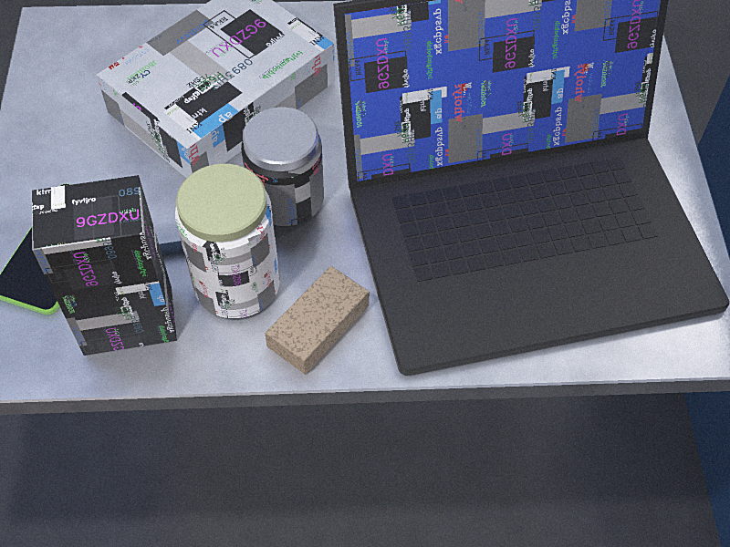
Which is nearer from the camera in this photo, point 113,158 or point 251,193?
point 251,193

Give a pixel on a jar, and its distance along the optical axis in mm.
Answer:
(286, 162), 968 mm

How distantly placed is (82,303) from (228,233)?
0.494ft

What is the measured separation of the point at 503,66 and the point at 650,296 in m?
0.281

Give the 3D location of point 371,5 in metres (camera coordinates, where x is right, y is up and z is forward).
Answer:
(0.007, 0.258, 0.942)

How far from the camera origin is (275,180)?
3.229ft

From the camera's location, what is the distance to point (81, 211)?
0.835 meters

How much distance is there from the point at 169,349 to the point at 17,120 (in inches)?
14.39

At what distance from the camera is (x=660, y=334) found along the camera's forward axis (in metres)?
0.988

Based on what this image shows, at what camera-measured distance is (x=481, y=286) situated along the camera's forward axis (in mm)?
1003

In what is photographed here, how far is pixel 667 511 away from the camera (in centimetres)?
152.2

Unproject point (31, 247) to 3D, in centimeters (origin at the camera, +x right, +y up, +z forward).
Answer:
(-35.0, 2.7, 102.9)

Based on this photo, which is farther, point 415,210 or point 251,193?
point 415,210

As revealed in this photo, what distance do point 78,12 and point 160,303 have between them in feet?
1.669

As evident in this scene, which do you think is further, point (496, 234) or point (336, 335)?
point (496, 234)

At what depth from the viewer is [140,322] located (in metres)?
0.937

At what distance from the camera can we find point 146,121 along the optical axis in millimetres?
1070

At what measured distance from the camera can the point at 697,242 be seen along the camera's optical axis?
103.6cm
